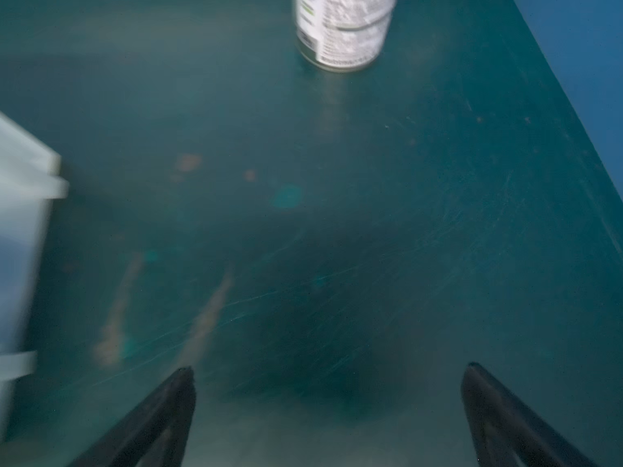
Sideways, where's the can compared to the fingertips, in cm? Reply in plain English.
From here, 1.9 cm to the right.
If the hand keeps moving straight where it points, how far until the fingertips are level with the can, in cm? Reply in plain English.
Around 16.3 cm to go.
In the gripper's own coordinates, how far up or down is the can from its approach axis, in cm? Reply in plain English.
That's 11.4 cm up, gripper frame.
